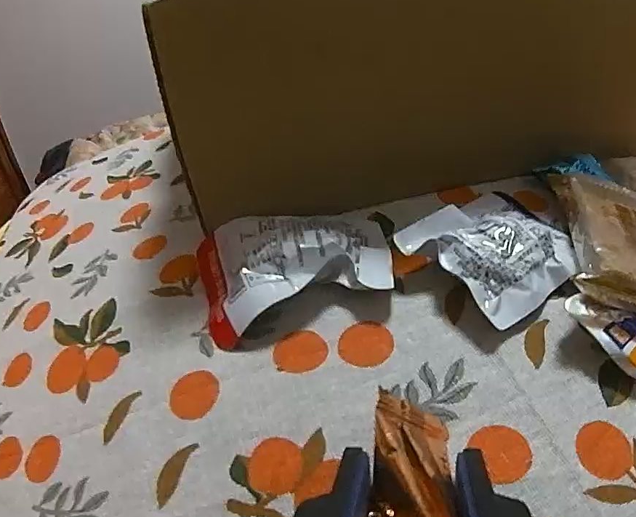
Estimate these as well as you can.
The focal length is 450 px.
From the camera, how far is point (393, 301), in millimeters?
roughly 175 mm

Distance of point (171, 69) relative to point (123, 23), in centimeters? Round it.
roughly 202 cm

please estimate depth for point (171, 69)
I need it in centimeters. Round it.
roughly 16 cm

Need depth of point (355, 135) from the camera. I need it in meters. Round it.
roughly 0.20 m

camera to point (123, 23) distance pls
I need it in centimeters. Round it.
roughly 168 cm

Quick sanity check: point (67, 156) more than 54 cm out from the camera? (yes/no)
yes

